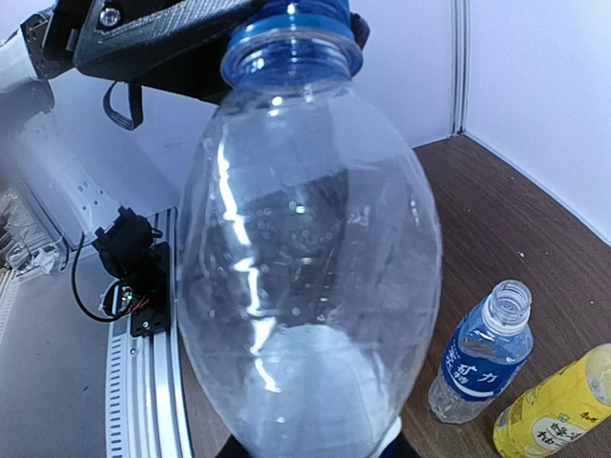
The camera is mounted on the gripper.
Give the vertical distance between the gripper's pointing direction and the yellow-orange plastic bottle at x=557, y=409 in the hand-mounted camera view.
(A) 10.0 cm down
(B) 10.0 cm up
(A)

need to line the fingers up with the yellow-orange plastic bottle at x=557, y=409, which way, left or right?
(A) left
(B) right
(B)

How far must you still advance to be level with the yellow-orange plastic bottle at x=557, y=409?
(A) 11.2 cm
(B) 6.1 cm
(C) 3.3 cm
(C)

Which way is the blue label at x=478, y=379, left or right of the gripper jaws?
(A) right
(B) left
(A)

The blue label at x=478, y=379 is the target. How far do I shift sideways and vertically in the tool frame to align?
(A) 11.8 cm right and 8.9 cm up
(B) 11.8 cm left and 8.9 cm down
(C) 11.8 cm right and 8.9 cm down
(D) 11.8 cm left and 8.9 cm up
(C)

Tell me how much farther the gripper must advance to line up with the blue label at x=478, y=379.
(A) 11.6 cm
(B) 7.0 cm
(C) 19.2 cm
(B)

